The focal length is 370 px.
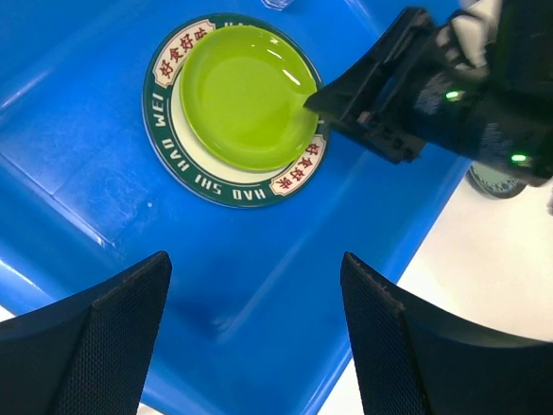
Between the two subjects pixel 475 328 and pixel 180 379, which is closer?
pixel 475 328

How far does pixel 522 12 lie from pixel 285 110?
23.9 cm

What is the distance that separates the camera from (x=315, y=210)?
43.0 cm

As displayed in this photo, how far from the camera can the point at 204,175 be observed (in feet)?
1.17

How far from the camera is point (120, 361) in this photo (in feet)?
0.33

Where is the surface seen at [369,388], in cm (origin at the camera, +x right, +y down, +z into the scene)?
(2.7, 5.3, 10.8)

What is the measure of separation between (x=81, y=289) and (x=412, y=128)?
0.26 m

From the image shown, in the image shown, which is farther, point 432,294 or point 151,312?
point 432,294

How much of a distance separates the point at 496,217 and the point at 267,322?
0.41m

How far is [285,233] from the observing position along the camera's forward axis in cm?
41.5

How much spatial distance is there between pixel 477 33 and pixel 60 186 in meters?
0.36

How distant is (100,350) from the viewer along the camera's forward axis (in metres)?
0.09

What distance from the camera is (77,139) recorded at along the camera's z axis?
1.117 feet

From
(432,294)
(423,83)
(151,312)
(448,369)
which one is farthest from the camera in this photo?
(432,294)

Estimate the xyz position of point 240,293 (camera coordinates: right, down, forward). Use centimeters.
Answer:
(-3.8, 9.1, 38.9)

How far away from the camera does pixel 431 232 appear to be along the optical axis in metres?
0.51

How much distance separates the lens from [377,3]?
47.3 cm

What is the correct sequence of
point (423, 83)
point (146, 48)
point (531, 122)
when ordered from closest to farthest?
point (531, 122) < point (423, 83) < point (146, 48)

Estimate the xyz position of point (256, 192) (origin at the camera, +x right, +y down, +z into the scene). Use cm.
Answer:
(-2.0, -1.5, 37.8)

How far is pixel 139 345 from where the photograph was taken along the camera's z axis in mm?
115

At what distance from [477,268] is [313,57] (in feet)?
1.25

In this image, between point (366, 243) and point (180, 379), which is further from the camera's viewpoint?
point (366, 243)

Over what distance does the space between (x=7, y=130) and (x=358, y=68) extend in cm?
30.7
